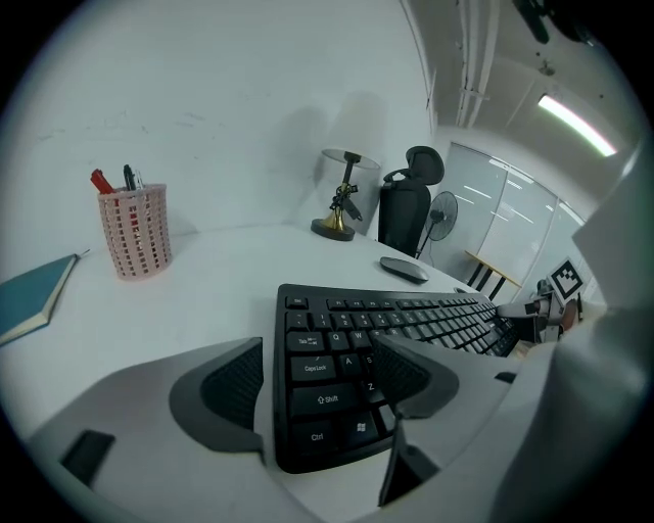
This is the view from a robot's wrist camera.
<question>I want to know how far the spot at (x=203, y=285) is from the camera.</question>
<answer>143mm.</answer>
<question>The spot at (x=375, y=248) vs the spot at (x=196, y=345): is the first one nearer the camera? (Y/N)</question>
<answer>N.</answer>
<question>How much farther than the spot at (x=272, y=234) is the spot at (x=365, y=227) from the camera?</question>
<answer>605mm.</answer>
